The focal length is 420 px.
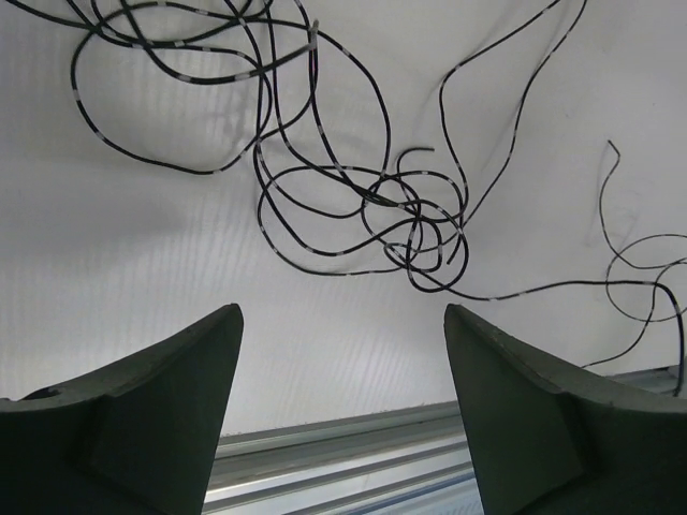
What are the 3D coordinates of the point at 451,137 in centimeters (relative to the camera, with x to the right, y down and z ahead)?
(6.6, -7.2, 22.2)

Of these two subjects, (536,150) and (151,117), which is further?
(536,150)

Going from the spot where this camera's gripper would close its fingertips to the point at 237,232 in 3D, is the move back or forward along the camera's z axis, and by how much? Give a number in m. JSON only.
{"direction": "forward", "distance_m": 0.040}

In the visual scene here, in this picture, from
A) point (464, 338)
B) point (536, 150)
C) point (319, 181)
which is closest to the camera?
point (464, 338)

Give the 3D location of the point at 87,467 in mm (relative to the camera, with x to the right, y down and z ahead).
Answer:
(-36, 29, 62)

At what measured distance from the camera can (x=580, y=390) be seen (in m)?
0.071

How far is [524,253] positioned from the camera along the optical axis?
296 millimetres

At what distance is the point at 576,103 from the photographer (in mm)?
254

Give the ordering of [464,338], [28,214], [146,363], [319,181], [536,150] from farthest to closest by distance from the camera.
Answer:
[536,150] > [319,181] > [28,214] > [464,338] > [146,363]

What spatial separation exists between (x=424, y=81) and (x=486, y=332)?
14.2cm

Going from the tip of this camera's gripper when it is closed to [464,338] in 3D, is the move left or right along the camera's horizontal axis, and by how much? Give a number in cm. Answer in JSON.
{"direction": "right", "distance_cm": 4.1}

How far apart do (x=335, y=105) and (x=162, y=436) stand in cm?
15.1

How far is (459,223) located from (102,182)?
19.1 centimetres

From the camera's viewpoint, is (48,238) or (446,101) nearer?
(48,238)

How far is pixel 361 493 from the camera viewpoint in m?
0.334

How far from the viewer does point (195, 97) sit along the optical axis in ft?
0.518

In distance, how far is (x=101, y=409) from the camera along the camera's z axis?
0.065 metres

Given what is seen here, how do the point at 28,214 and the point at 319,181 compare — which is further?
the point at 319,181

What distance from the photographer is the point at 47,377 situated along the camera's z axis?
0.588 feet

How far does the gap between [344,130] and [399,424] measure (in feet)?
0.762

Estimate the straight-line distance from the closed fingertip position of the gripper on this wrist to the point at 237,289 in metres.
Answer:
0.068

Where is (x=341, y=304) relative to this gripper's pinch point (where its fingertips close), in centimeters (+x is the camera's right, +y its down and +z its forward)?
(0.8, 0.2, 8.7)

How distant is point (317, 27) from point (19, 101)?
0.360 feet

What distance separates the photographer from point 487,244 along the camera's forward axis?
27.2 cm

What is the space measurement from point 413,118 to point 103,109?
137mm

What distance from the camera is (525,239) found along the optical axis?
11.40 inches

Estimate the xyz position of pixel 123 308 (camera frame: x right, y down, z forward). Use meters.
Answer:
(-0.089, 0.016, 0.181)
